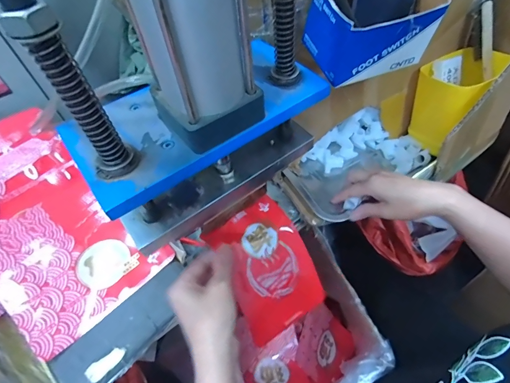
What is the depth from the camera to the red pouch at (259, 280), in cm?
40.1
